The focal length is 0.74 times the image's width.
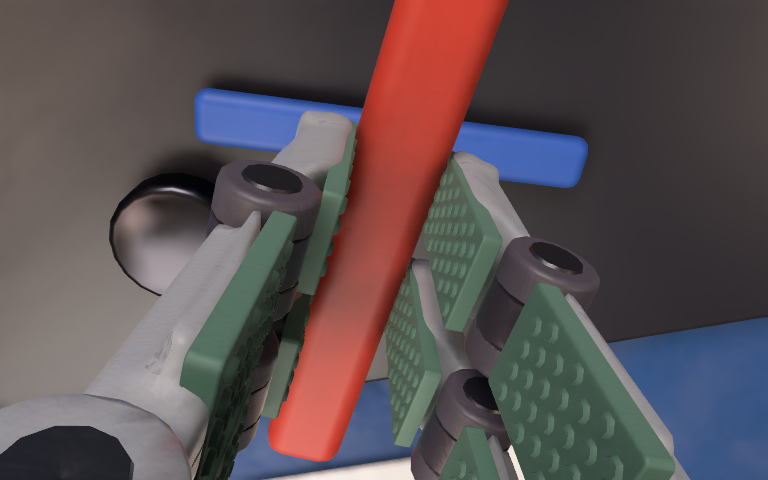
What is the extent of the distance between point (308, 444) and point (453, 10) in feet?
0.392

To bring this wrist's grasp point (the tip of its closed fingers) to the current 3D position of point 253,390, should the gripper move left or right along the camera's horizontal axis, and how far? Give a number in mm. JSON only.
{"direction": "left", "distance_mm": 19}

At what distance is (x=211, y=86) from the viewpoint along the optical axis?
0.214 m

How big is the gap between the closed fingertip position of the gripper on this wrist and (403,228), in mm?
11

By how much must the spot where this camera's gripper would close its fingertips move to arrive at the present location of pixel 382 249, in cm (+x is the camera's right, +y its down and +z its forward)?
(0.2, -0.3, 0.6)

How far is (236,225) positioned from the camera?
0.081 metres

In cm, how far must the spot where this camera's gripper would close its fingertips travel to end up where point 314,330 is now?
2.9

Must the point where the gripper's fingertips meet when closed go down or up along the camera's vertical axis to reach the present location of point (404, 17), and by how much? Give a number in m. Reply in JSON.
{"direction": "up", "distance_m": 0.049}

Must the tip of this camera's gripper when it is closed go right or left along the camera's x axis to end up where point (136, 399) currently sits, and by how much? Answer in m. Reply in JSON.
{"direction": "left", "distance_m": 0.019}

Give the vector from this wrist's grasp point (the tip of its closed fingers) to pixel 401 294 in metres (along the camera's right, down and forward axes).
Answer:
(0.007, 0.009, 0.014)

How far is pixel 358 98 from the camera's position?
217mm

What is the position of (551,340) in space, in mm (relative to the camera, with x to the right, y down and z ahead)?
(23, 14, 78)

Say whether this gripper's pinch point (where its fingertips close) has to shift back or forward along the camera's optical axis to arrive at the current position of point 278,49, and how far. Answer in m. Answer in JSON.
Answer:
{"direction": "forward", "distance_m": 0.079}

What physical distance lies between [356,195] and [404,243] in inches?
0.65

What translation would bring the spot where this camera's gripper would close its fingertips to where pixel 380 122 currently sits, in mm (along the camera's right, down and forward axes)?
(2, -30, -7)

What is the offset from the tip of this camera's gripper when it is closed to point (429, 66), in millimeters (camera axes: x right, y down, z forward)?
(12, -40, -13)

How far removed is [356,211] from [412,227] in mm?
14

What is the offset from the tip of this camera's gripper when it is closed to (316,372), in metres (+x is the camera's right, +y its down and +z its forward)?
(-0.015, 0.030, 0.022)

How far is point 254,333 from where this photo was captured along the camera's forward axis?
0.067m

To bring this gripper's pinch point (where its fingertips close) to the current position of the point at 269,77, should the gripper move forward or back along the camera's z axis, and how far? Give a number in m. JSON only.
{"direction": "forward", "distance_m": 0.084}
